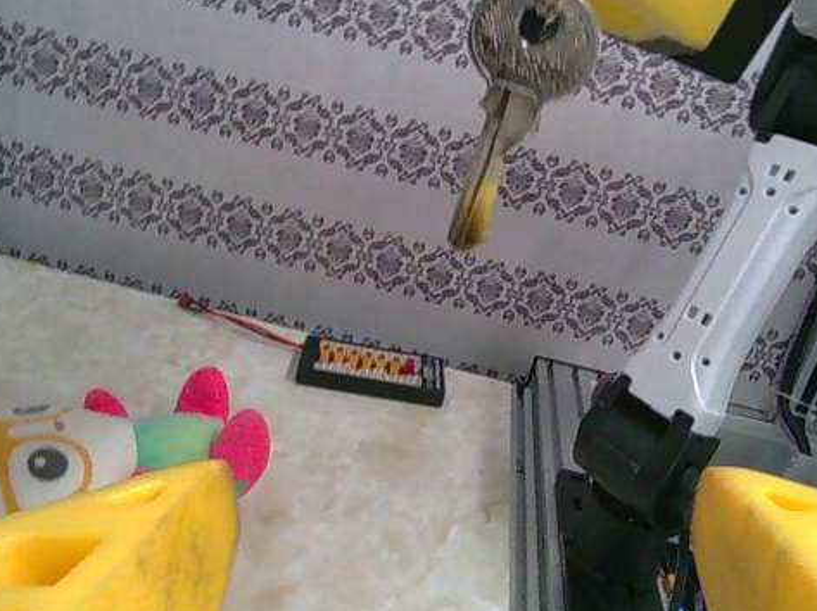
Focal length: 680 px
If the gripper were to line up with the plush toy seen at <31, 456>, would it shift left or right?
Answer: Should be left.
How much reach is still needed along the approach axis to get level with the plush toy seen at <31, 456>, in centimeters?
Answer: Around 21.5 centimeters forward.
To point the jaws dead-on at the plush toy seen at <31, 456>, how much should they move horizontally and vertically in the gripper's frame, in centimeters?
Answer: Shift 24.1 centimeters left and 19.6 centimeters down.
